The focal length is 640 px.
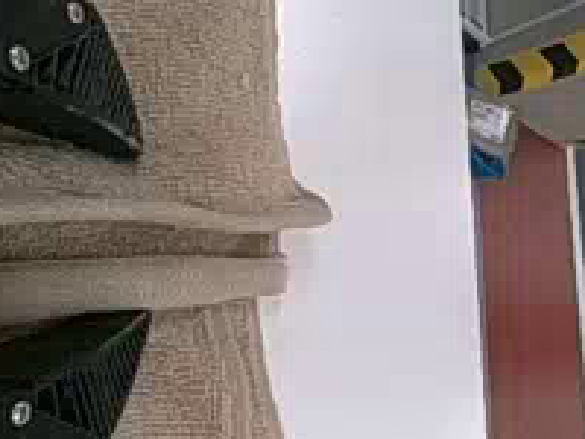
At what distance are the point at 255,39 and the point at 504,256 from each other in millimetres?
2060

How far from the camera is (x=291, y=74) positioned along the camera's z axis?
0.284 m

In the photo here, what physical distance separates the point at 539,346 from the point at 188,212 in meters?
2.311

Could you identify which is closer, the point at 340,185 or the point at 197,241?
the point at 197,241

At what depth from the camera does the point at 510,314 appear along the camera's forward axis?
2.133m

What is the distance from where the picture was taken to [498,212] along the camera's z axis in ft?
7.125

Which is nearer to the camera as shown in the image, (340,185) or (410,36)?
(340,185)

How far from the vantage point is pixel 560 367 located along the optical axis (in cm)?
237.5

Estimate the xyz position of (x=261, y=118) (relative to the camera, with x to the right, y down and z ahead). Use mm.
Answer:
(-11, -39, 252)

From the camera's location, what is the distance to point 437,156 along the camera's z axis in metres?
0.359

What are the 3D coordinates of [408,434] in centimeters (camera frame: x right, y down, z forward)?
(5.6, 10.4, 30.1)

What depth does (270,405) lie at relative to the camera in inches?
9.08

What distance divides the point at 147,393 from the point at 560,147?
9.165 feet

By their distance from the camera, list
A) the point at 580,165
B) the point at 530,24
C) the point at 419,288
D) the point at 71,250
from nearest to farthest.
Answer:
1. the point at 71,250
2. the point at 419,288
3. the point at 530,24
4. the point at 580,165

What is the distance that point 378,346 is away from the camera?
0.297m

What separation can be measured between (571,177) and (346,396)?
9.206 feet

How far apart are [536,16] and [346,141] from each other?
194.7 centimetres

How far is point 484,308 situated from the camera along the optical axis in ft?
6.550

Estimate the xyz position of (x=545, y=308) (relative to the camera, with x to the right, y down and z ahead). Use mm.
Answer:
(976, 344, 2346)

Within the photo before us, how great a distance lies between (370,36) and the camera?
331mm

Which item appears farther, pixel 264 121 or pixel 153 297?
pixel 264 121

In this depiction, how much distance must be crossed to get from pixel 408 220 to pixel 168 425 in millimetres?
170

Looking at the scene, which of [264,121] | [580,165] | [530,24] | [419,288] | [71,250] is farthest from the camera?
[580,165]
